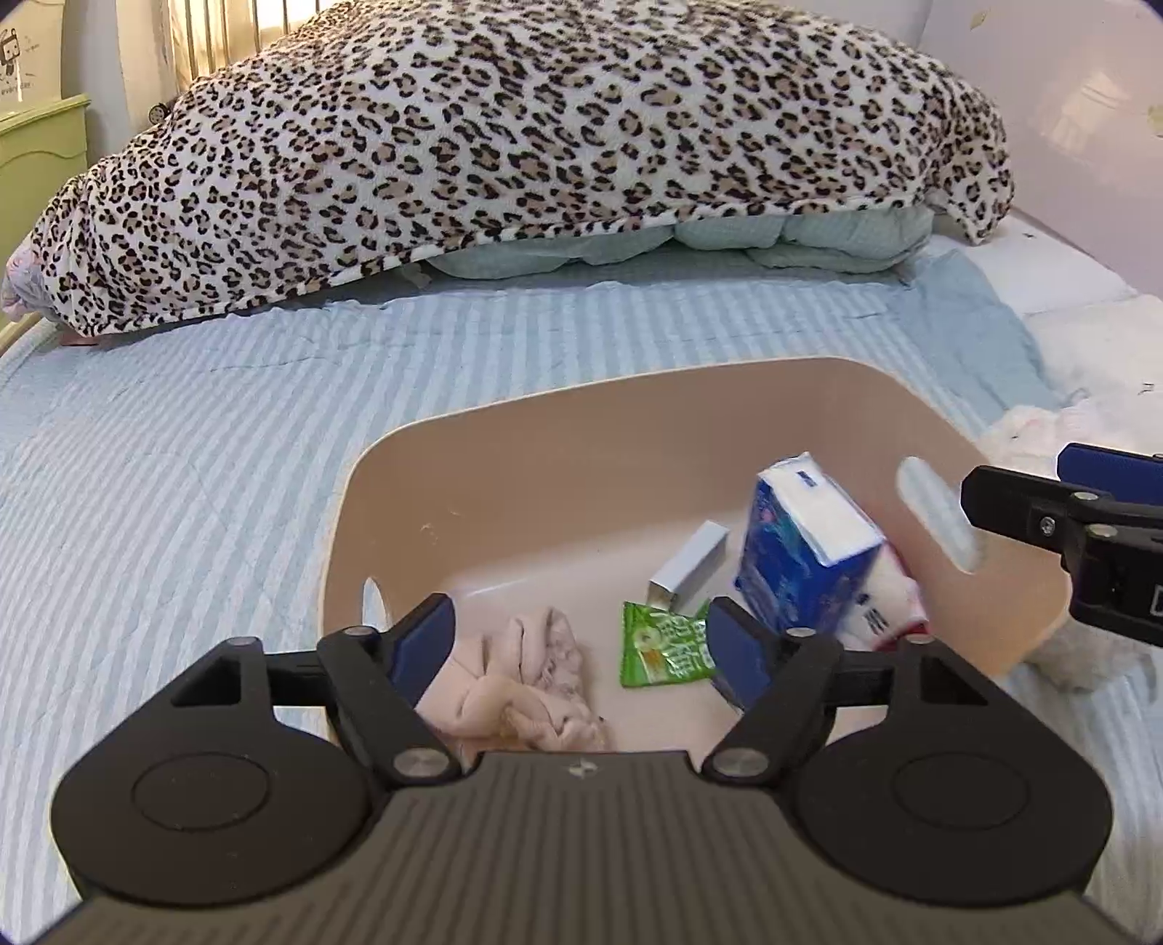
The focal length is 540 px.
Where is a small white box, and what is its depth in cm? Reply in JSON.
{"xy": [689, 564], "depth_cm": 28.6}
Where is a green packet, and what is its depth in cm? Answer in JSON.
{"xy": [664, 644], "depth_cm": 27.1}
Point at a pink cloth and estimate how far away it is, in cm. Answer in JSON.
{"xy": [509, 691], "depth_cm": 19.8}
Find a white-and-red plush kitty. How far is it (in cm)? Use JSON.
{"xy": [891, 597], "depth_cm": 24.6}
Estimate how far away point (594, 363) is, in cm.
48.0
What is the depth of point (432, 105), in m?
0.45
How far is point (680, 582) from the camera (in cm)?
27.8
